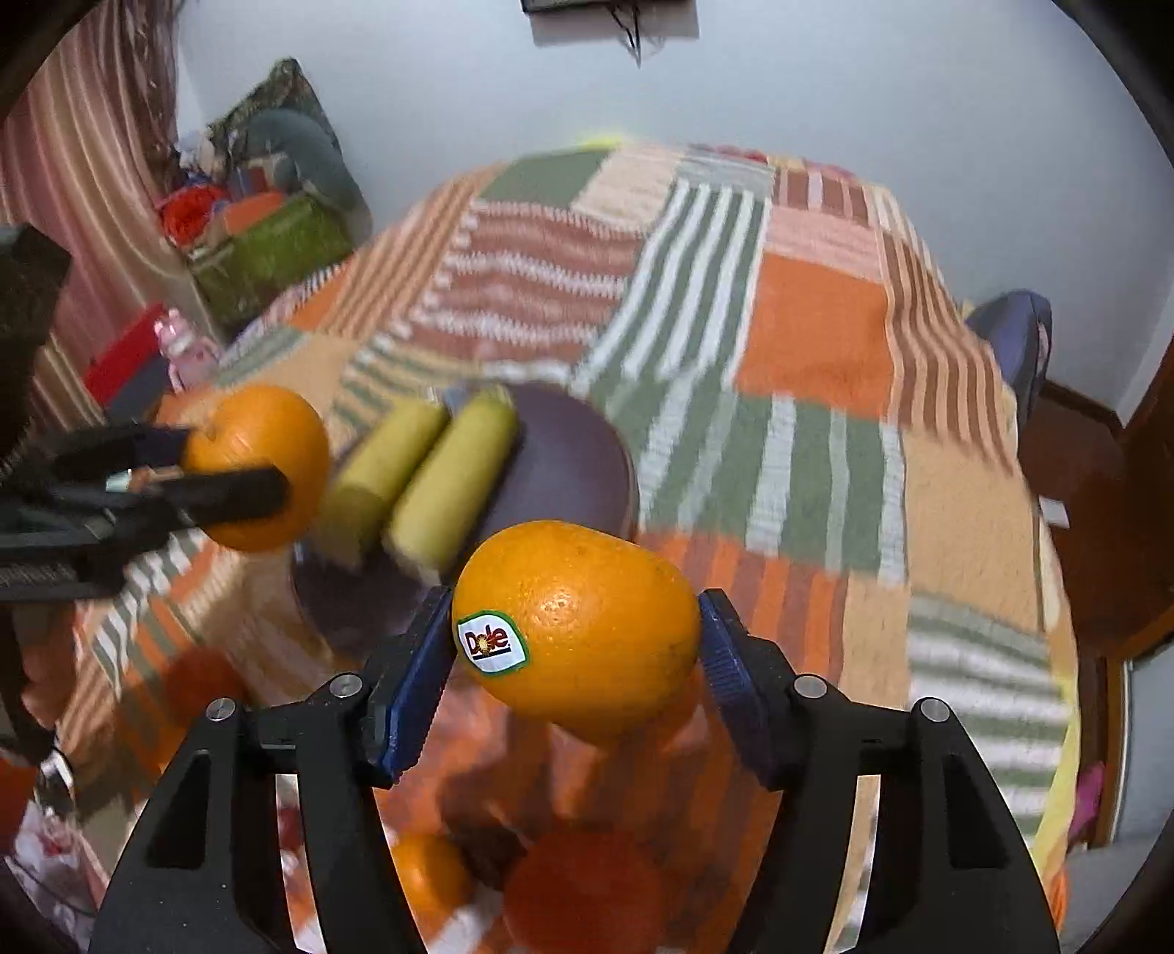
To fit around the bananas, the fingers should spread 1.6 inches.
In camera coordinates, the plate has a depth of 9.5 inches.
Looking at the Dole sticker and the bananas, what sits nearer the lens is the Dole sticker.
